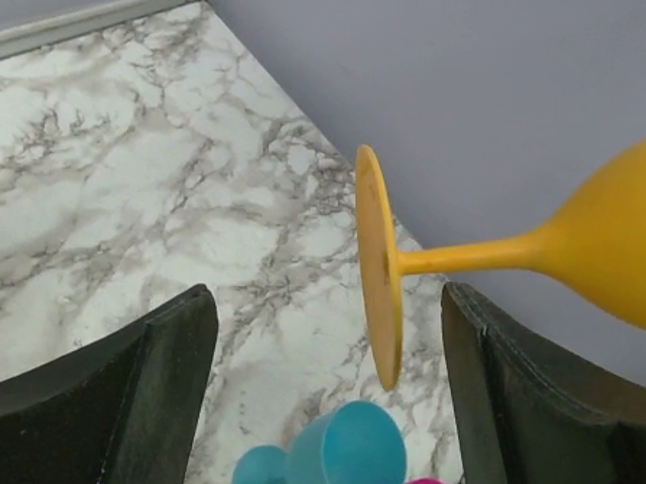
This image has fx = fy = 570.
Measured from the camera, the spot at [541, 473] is 74 mm away.
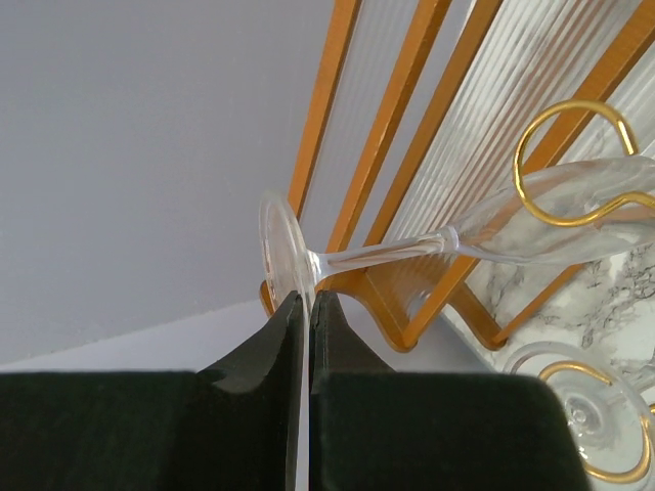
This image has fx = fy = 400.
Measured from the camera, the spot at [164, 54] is 405 mm away.
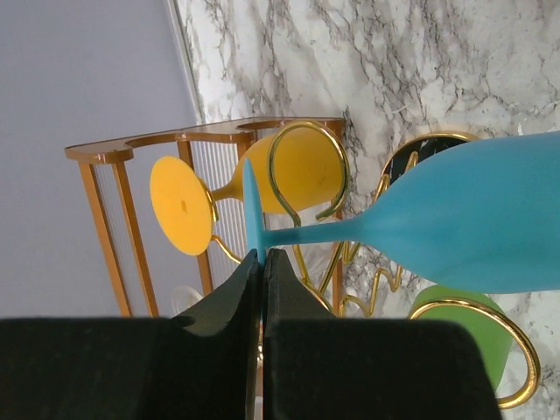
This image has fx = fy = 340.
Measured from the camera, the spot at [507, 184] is 139 mm away.
